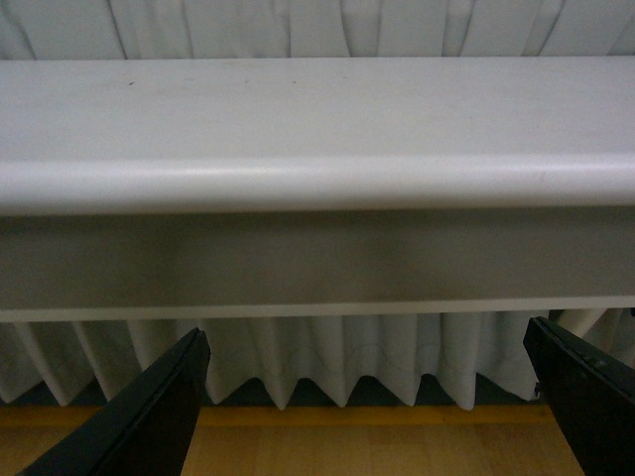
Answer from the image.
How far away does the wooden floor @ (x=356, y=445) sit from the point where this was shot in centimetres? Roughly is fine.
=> 81 cm
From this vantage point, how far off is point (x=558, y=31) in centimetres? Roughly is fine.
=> 49 cm
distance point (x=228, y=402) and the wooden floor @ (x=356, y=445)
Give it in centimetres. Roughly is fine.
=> 29 cm
